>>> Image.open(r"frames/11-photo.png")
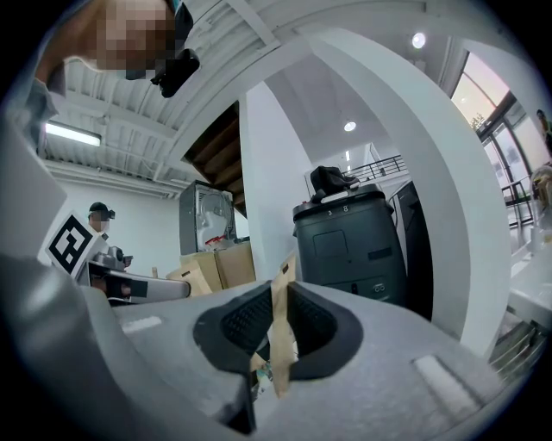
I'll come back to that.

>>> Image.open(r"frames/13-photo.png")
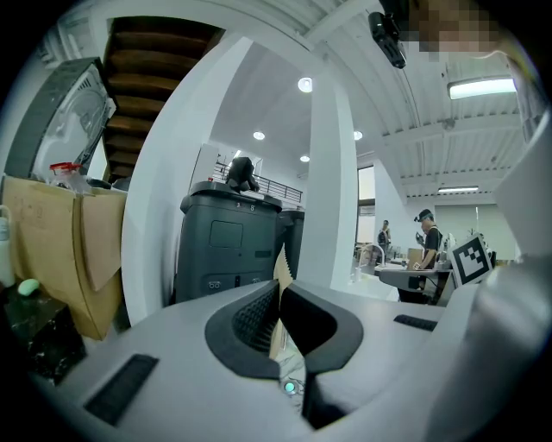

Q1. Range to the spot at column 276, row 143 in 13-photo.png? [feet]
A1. Estimated at 19.7 ft.

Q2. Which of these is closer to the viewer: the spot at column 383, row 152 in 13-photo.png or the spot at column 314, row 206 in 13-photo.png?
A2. It's the spot at column 314, row 206 in 13-photo.png.

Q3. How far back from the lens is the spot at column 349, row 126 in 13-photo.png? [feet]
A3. Roughly 2.4 ft from the viewpoint.

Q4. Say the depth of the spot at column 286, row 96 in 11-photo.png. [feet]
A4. 11.8 ft or so.

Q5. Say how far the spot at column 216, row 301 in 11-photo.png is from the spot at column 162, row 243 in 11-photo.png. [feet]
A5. roughly 10.7 ft

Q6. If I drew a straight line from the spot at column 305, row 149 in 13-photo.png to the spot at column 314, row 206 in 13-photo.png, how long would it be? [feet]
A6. ~21.9 ft

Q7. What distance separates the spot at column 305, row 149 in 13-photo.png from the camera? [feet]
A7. That's 20.6 ft.

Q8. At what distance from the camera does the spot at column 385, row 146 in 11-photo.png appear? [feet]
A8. About 15.2 ft.

